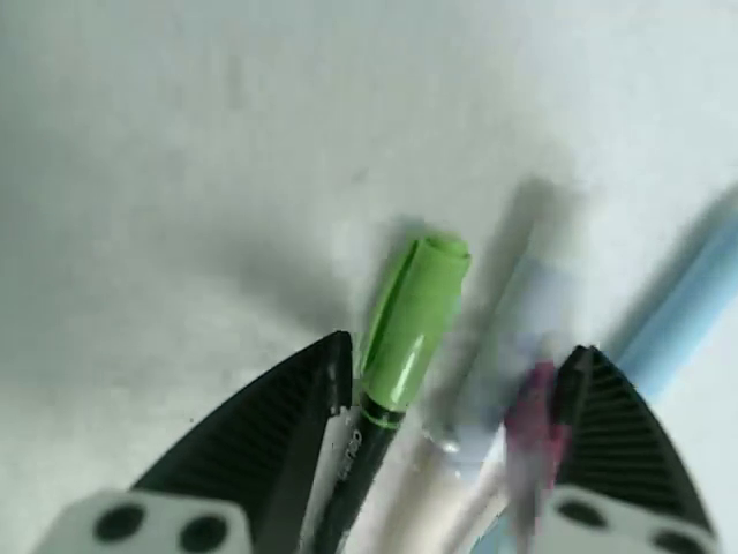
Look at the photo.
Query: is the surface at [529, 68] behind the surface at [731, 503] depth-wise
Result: No.
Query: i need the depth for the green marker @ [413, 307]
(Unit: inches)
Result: 5.2 inches.
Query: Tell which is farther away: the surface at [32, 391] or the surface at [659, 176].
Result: The surface at [32, 391].
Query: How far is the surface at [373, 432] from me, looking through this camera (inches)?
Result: 5.6 inches.
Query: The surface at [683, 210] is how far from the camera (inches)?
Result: 5.2 inches.
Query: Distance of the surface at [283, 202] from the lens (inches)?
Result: 5.2 inches.
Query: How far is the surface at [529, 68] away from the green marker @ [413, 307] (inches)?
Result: 2.5 inches.
